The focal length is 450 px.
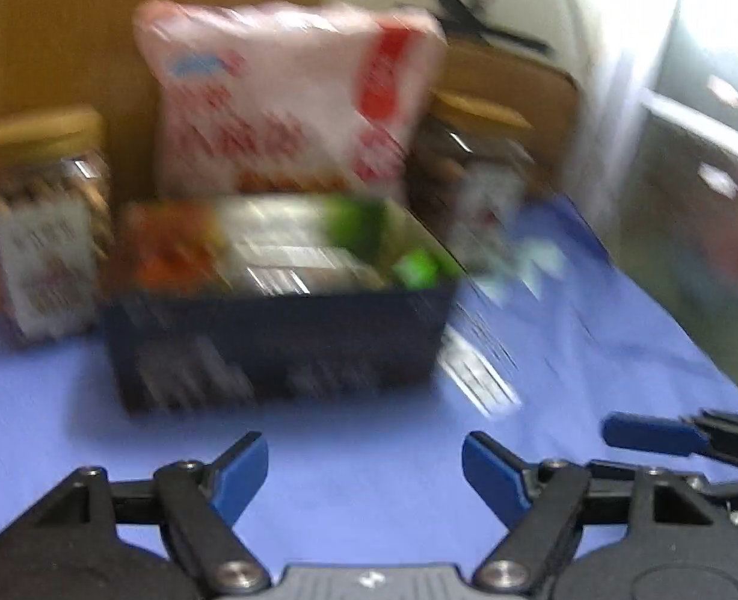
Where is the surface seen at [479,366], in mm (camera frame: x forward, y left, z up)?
(311, -79, -47)

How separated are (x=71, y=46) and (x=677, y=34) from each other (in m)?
0.656

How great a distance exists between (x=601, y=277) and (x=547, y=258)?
7.4 cm

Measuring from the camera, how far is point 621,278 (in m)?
0.471

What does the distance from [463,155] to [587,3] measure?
355 millimetres

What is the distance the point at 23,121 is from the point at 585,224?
1.961 ft

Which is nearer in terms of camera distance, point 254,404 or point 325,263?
point 254,404

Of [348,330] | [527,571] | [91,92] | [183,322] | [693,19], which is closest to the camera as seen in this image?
[527,571]

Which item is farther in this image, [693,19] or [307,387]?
[693,19]

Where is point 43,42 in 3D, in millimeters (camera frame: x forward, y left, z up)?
(219, 235, 194)

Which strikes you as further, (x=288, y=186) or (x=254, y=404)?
(x=288, y=186)

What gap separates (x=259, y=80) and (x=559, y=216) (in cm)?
43.1

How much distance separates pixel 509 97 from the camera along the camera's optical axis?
44.8 cm

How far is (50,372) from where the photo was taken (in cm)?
23.5

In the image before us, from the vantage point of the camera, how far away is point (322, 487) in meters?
0.207

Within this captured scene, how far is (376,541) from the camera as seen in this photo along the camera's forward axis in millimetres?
186

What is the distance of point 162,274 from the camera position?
309 mm

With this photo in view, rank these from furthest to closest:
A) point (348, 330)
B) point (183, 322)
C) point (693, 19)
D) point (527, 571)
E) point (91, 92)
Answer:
1. point (693, 19)
2. point (91, 92)
3. point (348, 330)
4. point (183, 322)
5. point (527, 571)

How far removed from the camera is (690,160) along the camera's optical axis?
0.439m

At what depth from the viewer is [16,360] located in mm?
234

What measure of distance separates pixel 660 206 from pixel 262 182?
0.498 metres

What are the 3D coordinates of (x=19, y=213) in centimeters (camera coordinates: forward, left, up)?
(20.6, 21.0, 5.7)

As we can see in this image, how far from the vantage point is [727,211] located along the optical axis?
0.411m
